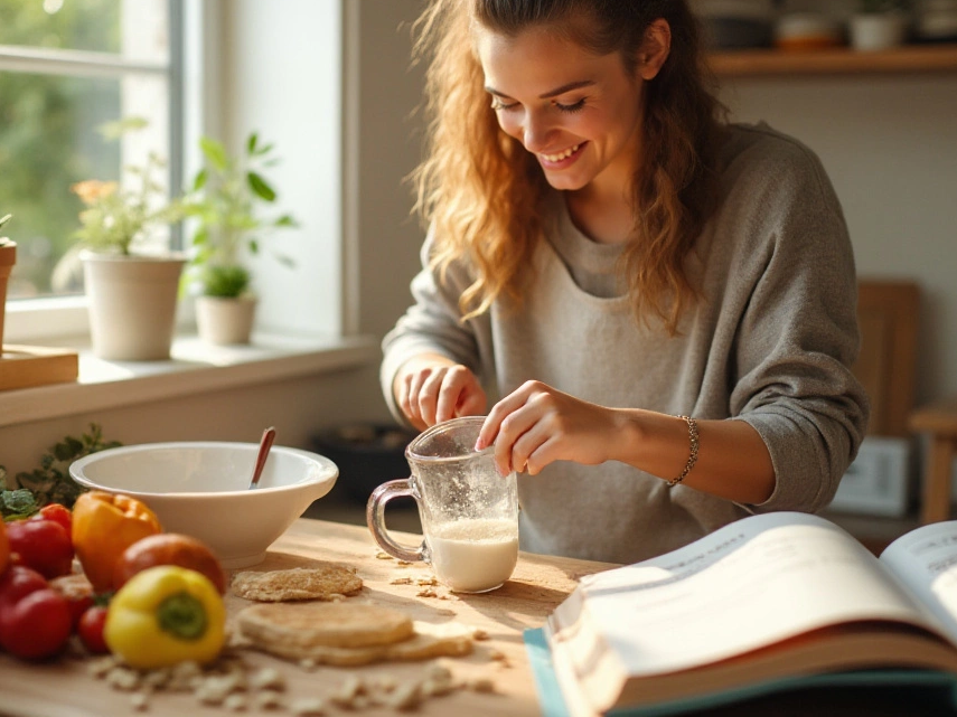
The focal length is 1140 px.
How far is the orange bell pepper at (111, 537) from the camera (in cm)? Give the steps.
Edge pixels: (99, 490), (100, 592)
True span ≈ 9.0 cm
Span in pixels = √((100 - 99)² + (592 - 490)²) = 102 px
Distance = focal length × true span / span in pixels = 1140 × 9.0 / 102 = 100.6 cm
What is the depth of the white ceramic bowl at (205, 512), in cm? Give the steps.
Edge pixels: (69, 469), (334, 486)
True span ≈ 29.2 cm
Span in pixels = √((334 - 69)² + (486 - 469)²) = 266 px
Distance = focal length × true span / span in pixels = 1140 × 29.2 / 266 = 125.1 cm
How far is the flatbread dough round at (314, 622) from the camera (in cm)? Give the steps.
Edge pixels: (237, 624), (413, 625)
True span ≈ 14.7 cm
Span in pixels = √((413 - 237)² + (625 - 624)²) = 176 px
Distance = focal length × true span / span in pixels = 1140 × 14.7 / 176 = 95.2 cm
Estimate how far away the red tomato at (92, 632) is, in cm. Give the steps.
Edge pixels: (94, 604), (95, 654)
True span ≈ 4.0 cm
Span in pixels = √((95 - 94)² + (654 - 604)²) = 50 px
Distance = focal length × true span / span in pixels = 1140 × 4.0 / 50 = 91.2 cm
